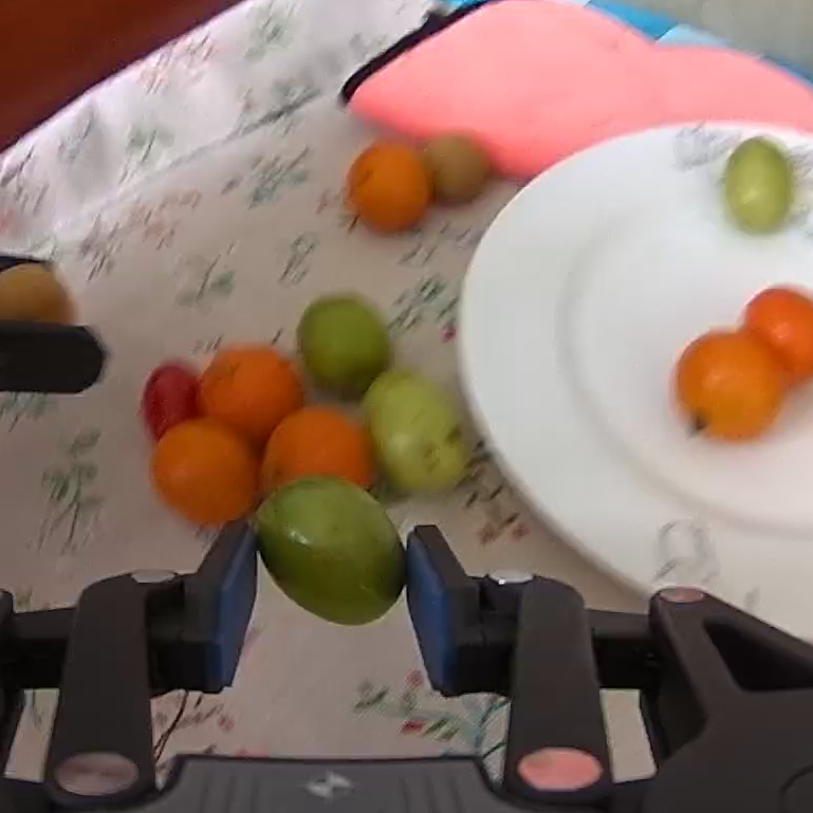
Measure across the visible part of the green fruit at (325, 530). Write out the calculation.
Real span ≈ 2.8 cm
Endpoints: (308, 478), (356, 624)
Span in pixels = √((356 - 308)² + (624 - 478)²) = 154 px
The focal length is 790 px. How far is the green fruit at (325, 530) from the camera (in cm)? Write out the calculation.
Distance from the camera = focal length · real span / span in pixels = 790 · 2.8 / 154 = 14.4 cm
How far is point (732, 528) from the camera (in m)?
0.181
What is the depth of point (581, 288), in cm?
24.8
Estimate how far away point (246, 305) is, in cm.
28.9
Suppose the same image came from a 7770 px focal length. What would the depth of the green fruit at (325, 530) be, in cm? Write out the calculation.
Distance from the camera = focal length · real span / span in pixels = 7770 · 2.8 / 154 = 141.3 cm
